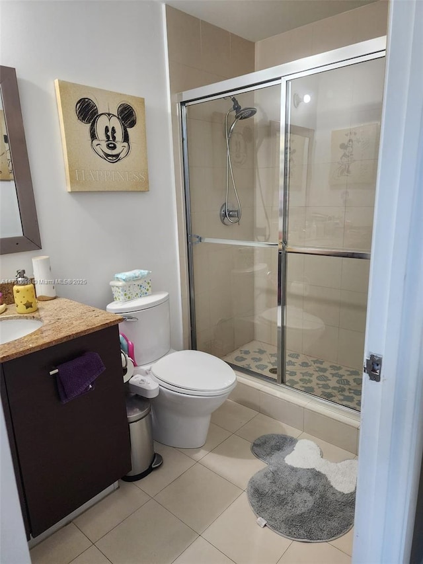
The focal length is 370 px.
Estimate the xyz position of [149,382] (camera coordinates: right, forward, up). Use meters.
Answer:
(-0.31, 1.89, -0.51)

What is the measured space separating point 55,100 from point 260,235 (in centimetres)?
163

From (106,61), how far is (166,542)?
2.32 metres

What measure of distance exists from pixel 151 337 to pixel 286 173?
48.7 inches

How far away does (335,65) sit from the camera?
179 cm

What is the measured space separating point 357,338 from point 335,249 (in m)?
0.78

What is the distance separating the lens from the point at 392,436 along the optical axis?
0.85 m

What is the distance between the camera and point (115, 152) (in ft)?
6.78

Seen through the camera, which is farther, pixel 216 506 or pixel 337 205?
pixel 337 205

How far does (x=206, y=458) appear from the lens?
6.57ft

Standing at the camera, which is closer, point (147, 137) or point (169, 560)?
point (169, 560)

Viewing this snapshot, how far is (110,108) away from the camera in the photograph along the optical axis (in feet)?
6.58

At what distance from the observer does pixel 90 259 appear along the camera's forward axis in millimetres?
2078

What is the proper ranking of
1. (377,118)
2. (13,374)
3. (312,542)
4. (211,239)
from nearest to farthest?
(13,374)
(312,542)
(377,118)
(211,239)

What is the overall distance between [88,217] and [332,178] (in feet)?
5.14

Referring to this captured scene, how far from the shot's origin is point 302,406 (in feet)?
7.16

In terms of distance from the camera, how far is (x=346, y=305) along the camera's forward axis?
2.58m

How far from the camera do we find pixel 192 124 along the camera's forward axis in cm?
248

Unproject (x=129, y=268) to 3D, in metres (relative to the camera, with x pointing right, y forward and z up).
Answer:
(-0.50, 2.28, 0.08)

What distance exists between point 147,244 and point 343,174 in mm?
1342

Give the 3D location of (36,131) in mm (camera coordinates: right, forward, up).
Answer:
(-830, 1768, 710)

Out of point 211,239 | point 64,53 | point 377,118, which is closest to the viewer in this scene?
point 64,53
